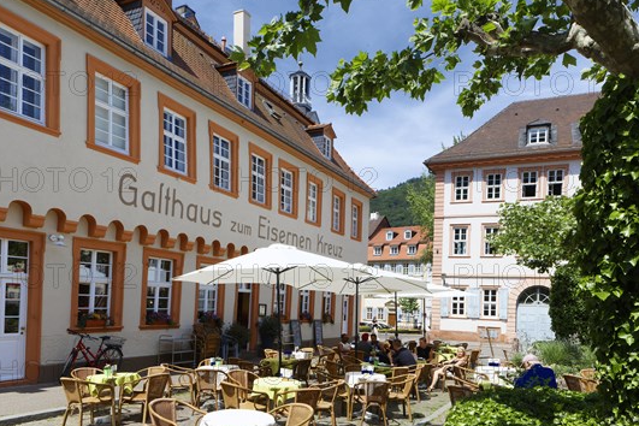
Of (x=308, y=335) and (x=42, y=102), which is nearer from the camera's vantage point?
(x=42, y=102)

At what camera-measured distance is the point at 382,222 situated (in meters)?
73.3

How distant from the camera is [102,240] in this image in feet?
43.0

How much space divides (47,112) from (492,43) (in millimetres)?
9476

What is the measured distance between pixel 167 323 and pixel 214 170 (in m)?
4.92

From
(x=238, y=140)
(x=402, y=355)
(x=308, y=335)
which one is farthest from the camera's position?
(x=308, y=335)

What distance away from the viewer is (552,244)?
19074 mm

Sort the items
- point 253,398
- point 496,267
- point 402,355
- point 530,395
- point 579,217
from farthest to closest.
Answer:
point 496,267, point 402,355, point 253,398, point 530,395, point 579,217

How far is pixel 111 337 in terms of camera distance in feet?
43.3

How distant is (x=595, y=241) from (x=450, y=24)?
274cm

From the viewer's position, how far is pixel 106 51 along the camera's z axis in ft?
43.3

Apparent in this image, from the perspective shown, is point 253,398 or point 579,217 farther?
point 253,398

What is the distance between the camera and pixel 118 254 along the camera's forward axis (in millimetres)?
13618

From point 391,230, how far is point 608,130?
209ft

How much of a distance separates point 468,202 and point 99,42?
24227 millimetres

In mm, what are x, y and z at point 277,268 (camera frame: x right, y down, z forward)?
(-772, 1027, 10315)

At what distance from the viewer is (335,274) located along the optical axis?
37.4 ft

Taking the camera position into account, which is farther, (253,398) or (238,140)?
(238,140)

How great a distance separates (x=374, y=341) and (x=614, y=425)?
416 inches

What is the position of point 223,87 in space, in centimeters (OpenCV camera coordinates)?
(-330, -431, 1929)

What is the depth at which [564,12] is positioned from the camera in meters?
6.02

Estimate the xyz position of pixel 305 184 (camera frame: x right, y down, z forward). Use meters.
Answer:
(-0.61, -1.19, 23.70)

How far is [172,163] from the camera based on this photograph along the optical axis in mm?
15641
